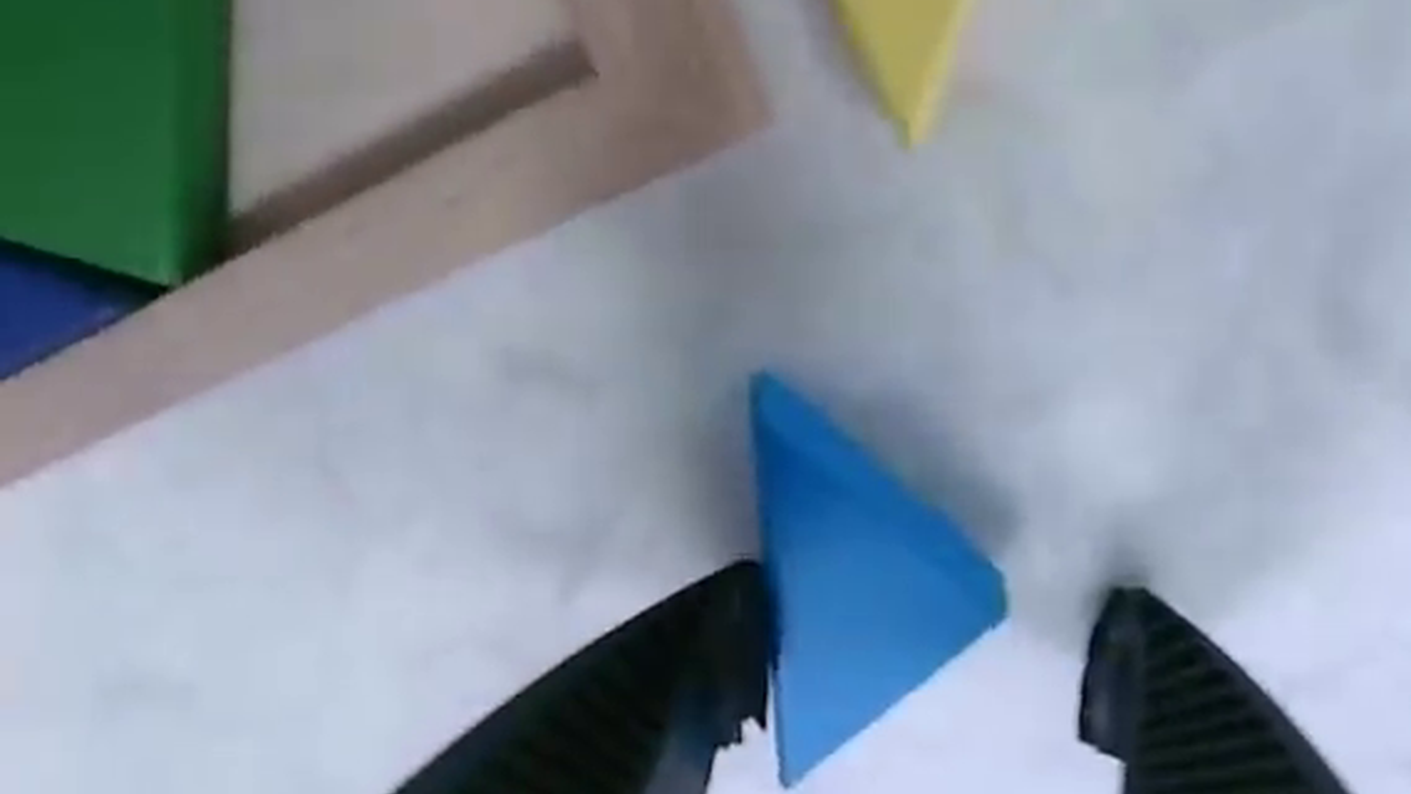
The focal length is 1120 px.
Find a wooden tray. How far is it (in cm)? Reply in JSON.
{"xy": [633, 58], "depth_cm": 8.9}
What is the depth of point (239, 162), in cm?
10.3
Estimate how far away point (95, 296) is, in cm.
10.4
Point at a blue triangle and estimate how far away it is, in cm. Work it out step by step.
Pixel: (859, 566)
Edge pixels: (767, 581), (992, 563)
Size in the image = √((992 − 767)² + (581 − 563)²) = 226 px
Physical size ≈ 2.3 cm
Distance from the camera = focal length × physical size / size in the image = 1120 × 2.3 / 226 = 11.4 cm
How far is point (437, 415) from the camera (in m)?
0.12
